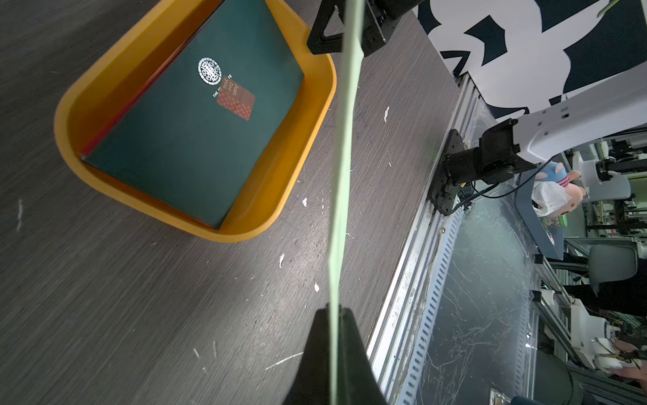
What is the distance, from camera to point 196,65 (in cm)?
19.6

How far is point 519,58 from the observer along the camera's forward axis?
20.82 inches

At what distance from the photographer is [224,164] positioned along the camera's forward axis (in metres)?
0.225

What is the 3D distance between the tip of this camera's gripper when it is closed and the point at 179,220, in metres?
0.130

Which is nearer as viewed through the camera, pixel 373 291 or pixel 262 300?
pixel 262 300

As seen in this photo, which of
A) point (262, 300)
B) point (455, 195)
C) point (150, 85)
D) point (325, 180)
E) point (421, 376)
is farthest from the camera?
point (455, 195)

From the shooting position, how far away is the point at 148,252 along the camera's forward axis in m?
0.208

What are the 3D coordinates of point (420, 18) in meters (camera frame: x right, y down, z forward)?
(0.223, -0.401, 0.545)

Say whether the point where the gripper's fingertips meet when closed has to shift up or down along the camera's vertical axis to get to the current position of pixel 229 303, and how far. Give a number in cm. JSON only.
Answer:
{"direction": "down", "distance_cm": 5.5}

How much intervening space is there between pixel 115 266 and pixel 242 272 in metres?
0.106

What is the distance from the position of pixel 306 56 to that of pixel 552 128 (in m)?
0.351

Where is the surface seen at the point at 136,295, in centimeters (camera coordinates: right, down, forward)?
(-16.9, 8.2, 20.0)

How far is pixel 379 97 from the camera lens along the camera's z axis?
1.352 feet

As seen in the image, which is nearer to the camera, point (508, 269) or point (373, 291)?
point (373, 291)

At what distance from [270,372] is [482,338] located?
18.26 inches

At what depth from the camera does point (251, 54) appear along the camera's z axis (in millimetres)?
235

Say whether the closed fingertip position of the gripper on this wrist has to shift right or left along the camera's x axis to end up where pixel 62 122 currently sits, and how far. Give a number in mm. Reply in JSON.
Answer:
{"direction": "left", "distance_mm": 153}

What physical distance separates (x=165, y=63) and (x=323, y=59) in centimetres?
16.2

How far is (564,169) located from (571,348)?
520 millimetres

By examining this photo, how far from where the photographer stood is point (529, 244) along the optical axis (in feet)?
2.235

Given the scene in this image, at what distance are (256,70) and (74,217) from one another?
201mm

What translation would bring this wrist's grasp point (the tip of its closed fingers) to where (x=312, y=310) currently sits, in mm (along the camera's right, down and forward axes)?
(-19, 86, 192)

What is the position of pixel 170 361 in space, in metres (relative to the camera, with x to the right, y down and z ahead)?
(-0.144, 0.142, 0.206)

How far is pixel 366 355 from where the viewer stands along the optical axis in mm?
68

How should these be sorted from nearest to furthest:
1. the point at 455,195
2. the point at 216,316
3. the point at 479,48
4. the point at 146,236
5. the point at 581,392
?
the point at 146,236 → the point at 216,316 → the point at 455,195 → the point at 479,48 → the point at 581,392

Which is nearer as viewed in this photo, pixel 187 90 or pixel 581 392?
pixel 187 90

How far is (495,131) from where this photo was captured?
392 millimetres
